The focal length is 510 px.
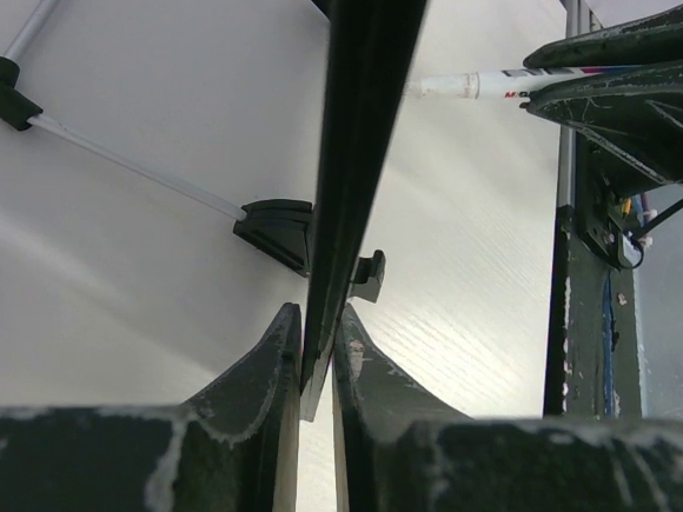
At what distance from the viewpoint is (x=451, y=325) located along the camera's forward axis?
0.292m

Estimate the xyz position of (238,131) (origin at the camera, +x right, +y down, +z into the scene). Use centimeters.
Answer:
(-4.6, -5.6, 22.5)

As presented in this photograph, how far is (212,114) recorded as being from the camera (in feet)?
0.716

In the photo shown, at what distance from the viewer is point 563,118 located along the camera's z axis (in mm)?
191

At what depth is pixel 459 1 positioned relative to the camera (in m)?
0.415

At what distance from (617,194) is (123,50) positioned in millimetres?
463

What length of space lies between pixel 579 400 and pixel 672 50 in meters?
0.262

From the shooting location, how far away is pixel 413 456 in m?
0.033

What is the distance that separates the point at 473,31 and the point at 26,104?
360mm

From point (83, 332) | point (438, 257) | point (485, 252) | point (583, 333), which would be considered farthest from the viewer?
point (583, 333)

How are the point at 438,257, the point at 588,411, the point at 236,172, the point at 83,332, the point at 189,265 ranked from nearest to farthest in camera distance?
the point at 83,332, the point at 189,265, the point at 236,172, the point at 438,257, the point at 588,411

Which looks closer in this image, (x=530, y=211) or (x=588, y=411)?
(x=588, y=411)

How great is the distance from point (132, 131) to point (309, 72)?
11.1 centimetres

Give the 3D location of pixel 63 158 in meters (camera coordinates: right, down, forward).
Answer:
(-0.096, -0.034, 0.171)

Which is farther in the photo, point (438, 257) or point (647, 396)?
point (647, 396)

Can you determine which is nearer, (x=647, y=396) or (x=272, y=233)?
(x=272, y=233)

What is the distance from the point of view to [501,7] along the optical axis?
1.545ft

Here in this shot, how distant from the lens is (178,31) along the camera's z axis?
0.218 meters

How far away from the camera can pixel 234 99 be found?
22.9 centimetres

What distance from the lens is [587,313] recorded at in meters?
0.410

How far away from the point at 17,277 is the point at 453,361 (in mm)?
216

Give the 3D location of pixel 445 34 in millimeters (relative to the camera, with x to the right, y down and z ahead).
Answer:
(78, -167, 383)
